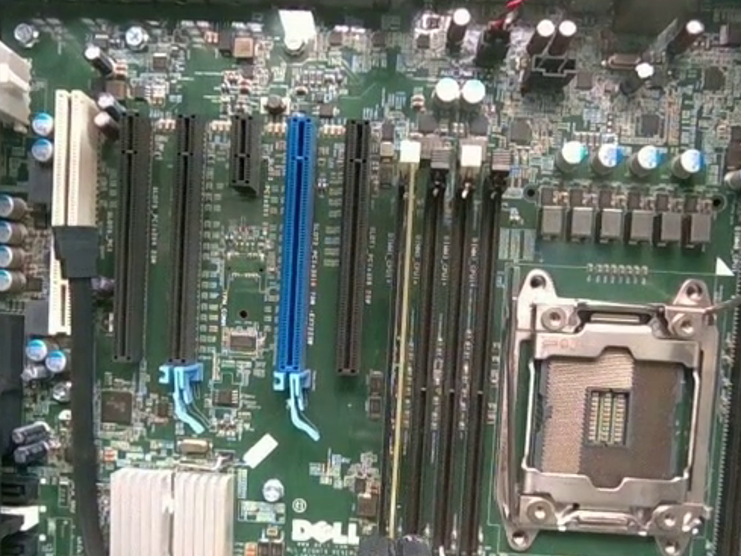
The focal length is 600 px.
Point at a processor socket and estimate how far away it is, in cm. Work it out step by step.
Position in the image: (609, 418)
Edges: (599, 532), (613, 303)
Span in pixels = sqrt((613 - 599)**2 + (532 - 303)**2) = 229 px
Actual span ~ 8.3 cm
Depth = focal length * actual span / span in pixels = 600 * 8.3 / 229 = 21.7 cm
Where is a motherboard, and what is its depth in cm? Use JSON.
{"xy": [422, 252], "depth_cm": 21.6}
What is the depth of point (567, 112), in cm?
21.3
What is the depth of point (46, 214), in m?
0.223
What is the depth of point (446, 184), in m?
0.205
